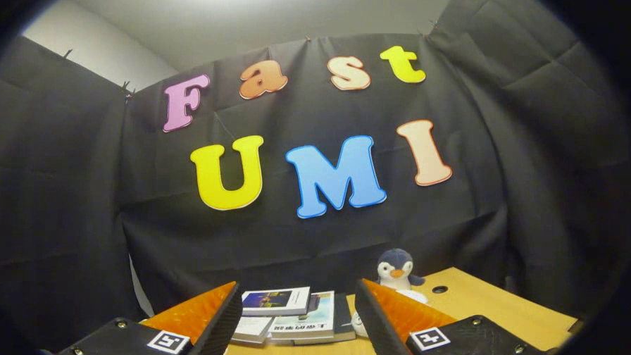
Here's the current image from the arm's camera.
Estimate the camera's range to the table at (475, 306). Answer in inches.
Roughly 16.7 inches.

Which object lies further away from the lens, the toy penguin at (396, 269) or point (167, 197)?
Point (167, 197) is more distant.

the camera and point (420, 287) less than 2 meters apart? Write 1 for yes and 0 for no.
1

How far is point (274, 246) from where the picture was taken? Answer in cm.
Somewhere near 85.6 centimeters.

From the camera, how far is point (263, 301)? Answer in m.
0.586 meters from the camera.

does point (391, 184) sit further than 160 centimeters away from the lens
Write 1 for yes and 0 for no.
0

